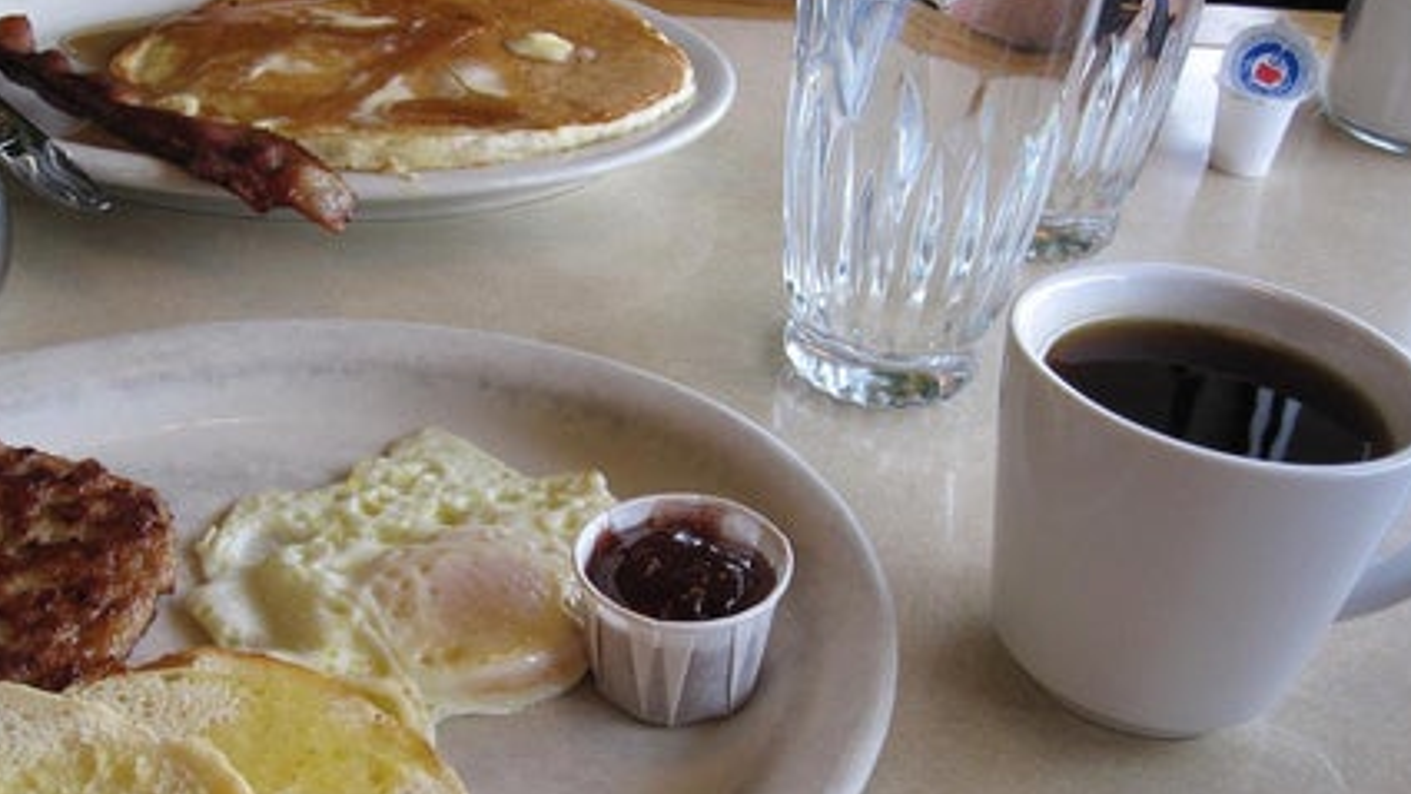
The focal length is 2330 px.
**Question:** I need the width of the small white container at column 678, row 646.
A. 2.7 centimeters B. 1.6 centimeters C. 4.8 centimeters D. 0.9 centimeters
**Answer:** C

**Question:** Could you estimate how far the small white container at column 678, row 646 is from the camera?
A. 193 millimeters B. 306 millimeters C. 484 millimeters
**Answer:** C

